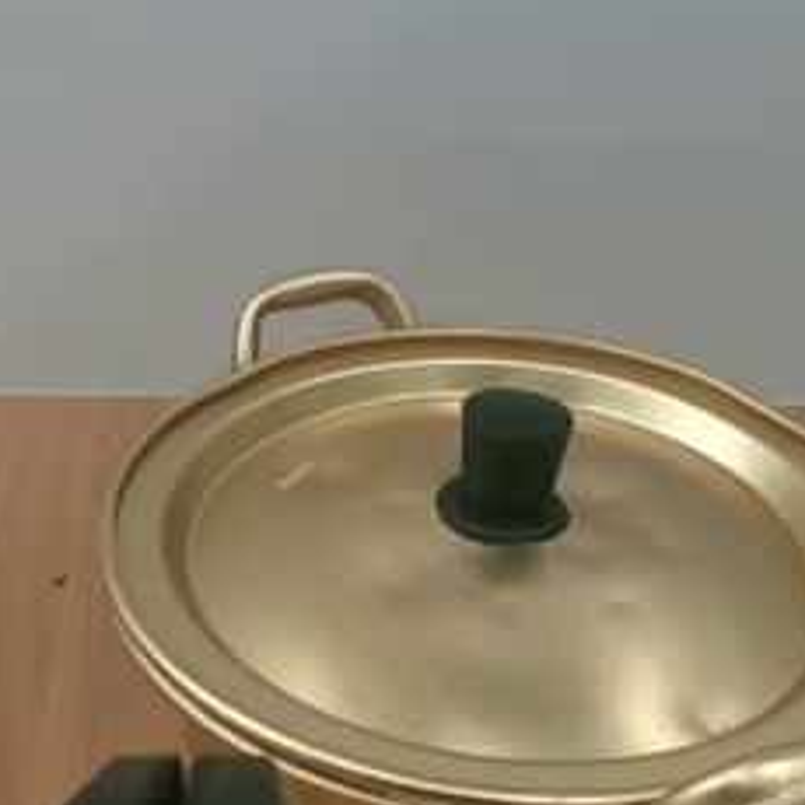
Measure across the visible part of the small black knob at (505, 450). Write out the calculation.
True size ≈ 3.1 cm
Edge pixels: (502, 544), (508, 390)
Size in pixels = sqrt((508 - 502)^2 + (544 - 390)^2) = 154 px
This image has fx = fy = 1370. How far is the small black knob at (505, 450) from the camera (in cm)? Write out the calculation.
Depth = focal length * true size / size in pixels = 1370 * 3.1 / 154 = 27.6 cm
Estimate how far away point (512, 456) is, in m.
0.272
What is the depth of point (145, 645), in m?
0.256
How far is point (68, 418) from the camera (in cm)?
47.9
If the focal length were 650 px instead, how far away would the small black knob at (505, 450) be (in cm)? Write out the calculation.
Depth = focal length * true size / size in pixels = 650 * 3.1 / 154 = 13.1 cm
